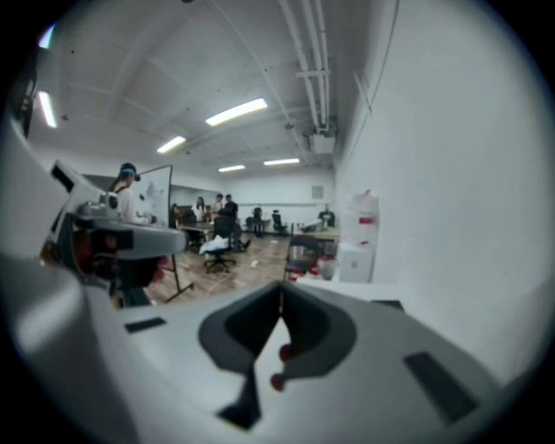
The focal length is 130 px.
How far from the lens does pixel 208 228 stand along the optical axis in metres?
2.911

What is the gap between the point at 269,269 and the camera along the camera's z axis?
8.676 feet

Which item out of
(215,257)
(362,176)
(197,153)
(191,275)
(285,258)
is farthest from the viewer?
(197,153)

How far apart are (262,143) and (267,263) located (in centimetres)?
379.8

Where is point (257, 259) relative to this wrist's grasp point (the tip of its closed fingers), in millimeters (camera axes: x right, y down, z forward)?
(-590, 996, 3061)

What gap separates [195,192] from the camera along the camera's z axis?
5.534 m

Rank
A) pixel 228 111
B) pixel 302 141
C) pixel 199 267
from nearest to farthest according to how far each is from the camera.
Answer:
pixel 228 111
pixel 199 267
pixel 302 141

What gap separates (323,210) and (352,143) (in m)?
4.016

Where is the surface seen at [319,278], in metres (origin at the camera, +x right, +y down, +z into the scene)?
(0.427, 0.680, 1.349)

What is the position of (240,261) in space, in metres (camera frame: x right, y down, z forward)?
(-0.990, 1.044, 2.973)

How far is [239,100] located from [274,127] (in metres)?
1.232

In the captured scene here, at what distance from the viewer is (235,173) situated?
6483 mm

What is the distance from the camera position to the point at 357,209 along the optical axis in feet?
3.366

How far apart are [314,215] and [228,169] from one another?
4.310m

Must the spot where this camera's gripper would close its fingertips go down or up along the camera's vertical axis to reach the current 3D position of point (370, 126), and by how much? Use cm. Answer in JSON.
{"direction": "up", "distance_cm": 92.7}

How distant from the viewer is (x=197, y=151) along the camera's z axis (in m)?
4.229

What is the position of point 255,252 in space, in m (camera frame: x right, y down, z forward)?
(-0.763, 1.005, 3.670)

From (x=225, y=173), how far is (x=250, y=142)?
346.5 centimetres

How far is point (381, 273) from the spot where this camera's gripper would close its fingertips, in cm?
108.7

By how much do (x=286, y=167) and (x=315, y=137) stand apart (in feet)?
10.390

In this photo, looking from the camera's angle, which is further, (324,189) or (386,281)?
(324,189)

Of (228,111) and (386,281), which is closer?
(386,281)

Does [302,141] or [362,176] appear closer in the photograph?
[362,176]

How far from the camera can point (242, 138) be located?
12.028 ft

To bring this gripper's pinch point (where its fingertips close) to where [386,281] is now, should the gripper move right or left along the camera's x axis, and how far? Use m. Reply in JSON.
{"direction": "right", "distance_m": 0.725}

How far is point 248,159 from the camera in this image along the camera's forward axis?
200.20 inches

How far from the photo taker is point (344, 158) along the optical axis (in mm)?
2523
